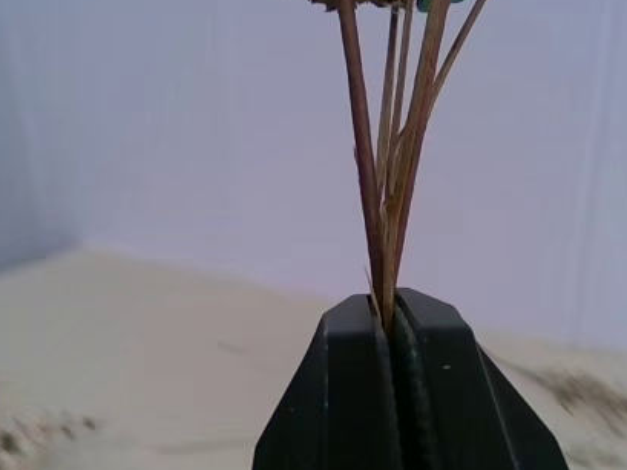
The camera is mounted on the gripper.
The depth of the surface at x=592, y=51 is 549 millimetres.
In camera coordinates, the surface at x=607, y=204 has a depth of 589 millimetres.
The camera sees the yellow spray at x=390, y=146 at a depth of 95 millimetres.
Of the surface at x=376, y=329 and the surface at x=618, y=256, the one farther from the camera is the surface at x=618, y=256.
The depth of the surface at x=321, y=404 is 68 millimetres.
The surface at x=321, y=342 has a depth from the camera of 78 millimetres.
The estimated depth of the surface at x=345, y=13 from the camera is 101 millimetres.
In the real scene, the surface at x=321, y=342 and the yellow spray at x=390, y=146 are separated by 34 millimetres, point to point.
